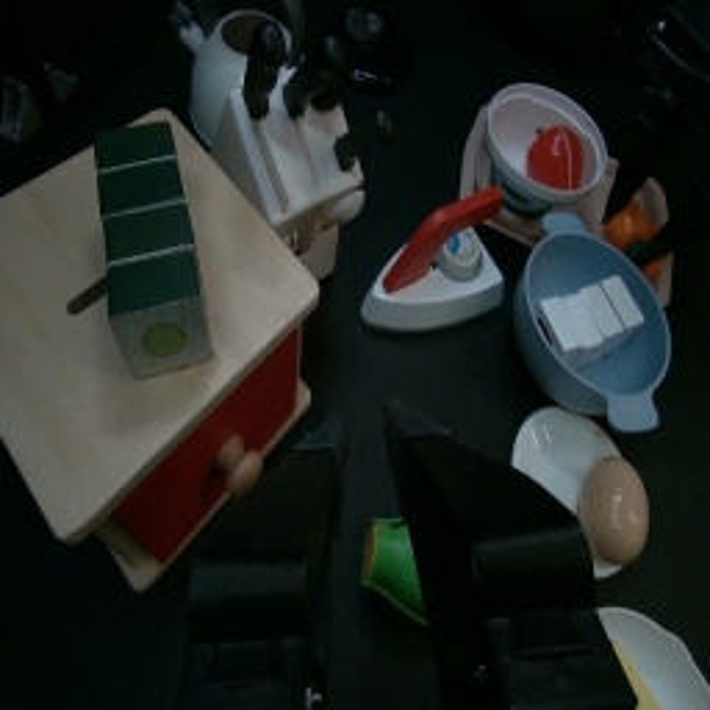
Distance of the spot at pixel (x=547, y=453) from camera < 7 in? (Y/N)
N
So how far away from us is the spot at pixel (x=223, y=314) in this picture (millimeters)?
229 mm
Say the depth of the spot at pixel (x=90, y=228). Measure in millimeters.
238 mm
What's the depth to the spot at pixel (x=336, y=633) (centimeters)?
28.9 cm
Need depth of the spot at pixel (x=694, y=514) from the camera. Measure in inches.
14.1 in
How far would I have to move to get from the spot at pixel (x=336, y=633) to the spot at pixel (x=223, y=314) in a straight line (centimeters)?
17.6 cm
